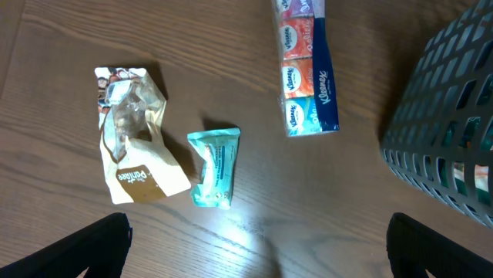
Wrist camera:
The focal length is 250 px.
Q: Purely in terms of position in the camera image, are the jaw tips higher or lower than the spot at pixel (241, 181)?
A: Lower.
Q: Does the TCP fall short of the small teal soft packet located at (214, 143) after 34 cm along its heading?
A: Nope.
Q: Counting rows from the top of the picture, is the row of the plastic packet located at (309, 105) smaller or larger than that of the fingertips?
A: Smaller.
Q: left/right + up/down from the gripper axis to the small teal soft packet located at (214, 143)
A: Left: 4.9 cm / down: 9.5 cm.
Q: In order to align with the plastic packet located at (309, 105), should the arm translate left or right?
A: Right.
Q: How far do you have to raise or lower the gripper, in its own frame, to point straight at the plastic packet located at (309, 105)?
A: Down: 3.8 cm.
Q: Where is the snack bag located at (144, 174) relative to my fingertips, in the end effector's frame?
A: Left: 15.7 cm / down: 14.3 cm / forward: 24.5 cm.
